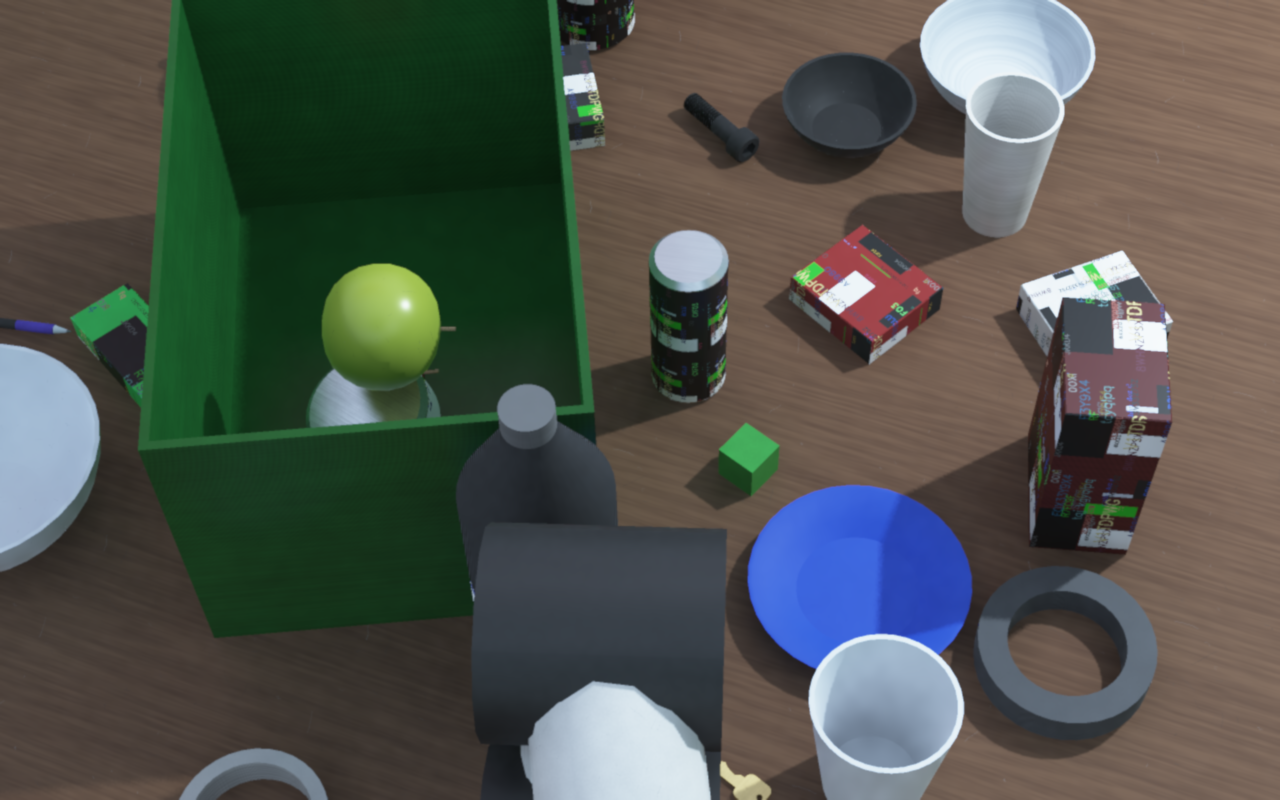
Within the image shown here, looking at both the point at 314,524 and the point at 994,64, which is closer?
the point at 314,524

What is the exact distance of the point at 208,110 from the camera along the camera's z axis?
1.397 meters

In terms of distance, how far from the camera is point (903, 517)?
51.66 inches

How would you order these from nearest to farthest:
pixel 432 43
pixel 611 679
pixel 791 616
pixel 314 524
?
pixel 611 679
pixel 314 524
pixel 791 616
pixel 432 43

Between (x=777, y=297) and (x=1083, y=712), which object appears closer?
(x=1083, y=712)

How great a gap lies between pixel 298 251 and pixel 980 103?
0.520 m

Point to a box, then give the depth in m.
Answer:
(865,293), 1.409 m

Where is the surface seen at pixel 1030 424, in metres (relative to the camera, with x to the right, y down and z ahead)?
(0.271, 0.017, 1.354)

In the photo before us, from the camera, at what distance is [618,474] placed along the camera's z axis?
1.354 m

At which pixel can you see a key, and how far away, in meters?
(745, 785), 1.213 meters

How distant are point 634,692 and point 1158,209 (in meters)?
0.762

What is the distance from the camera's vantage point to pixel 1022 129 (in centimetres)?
144.5

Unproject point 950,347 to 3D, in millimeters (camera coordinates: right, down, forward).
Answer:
(225, -38, 1413)

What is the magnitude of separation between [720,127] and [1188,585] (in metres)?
0.504

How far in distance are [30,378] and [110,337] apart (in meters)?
0.071

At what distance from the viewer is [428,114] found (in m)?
1.436

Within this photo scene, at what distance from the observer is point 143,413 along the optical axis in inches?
44.14

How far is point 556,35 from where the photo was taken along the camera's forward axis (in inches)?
51.00

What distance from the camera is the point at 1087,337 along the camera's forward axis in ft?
4.002
